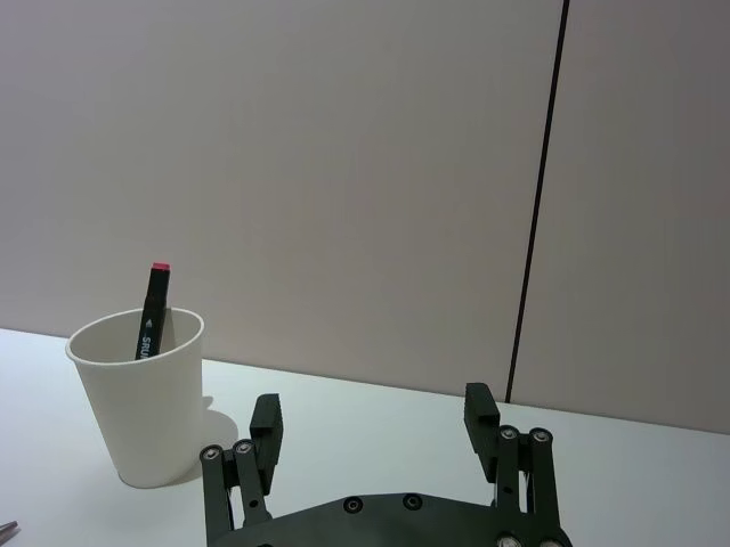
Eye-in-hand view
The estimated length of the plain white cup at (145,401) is 5.1in.
